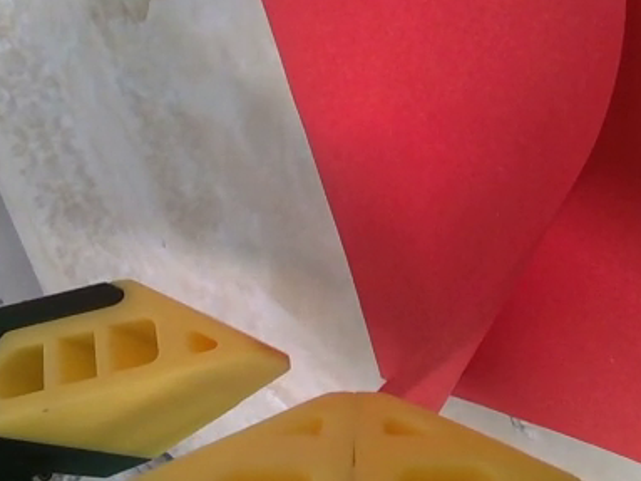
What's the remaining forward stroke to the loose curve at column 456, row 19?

49 mm along the approach axis.

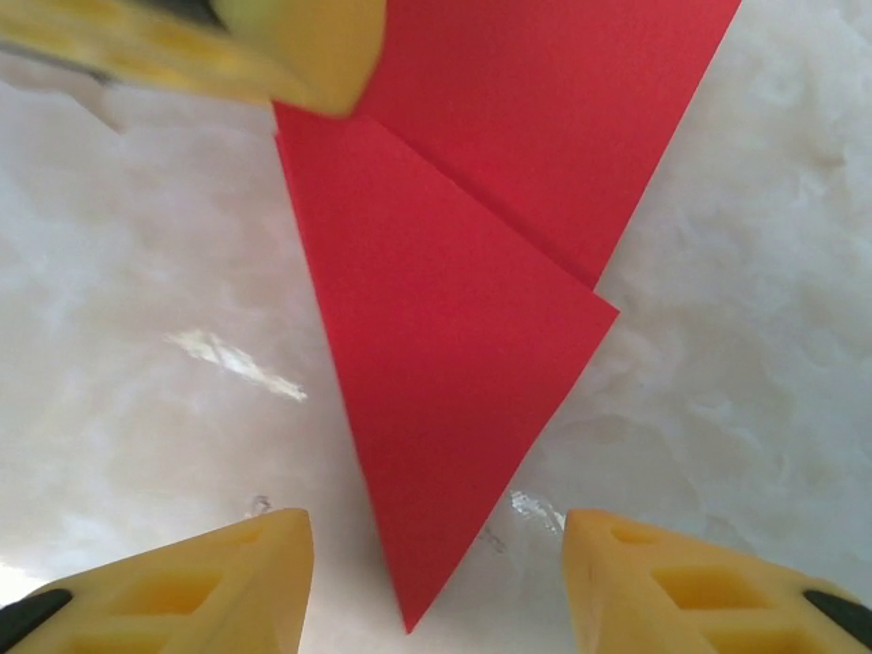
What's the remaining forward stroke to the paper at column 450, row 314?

58 mm along the approach axis.

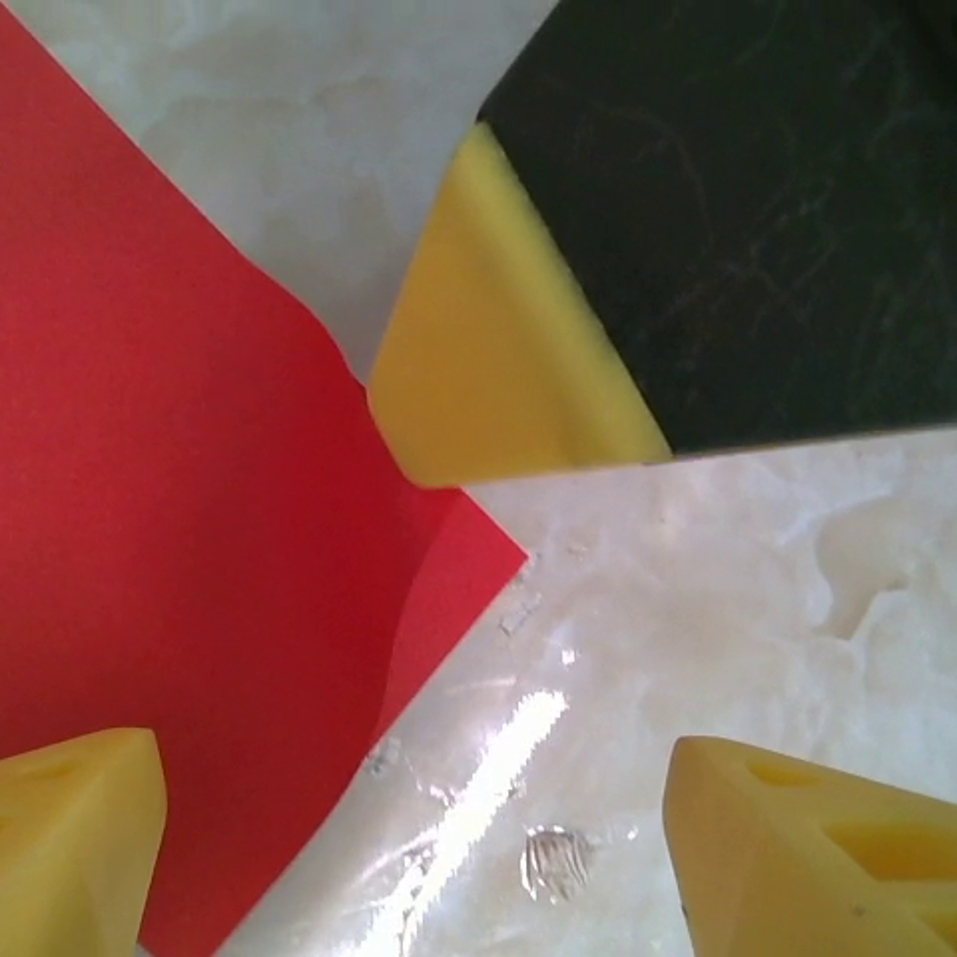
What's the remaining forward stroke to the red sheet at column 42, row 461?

50 mm along the approach axis.

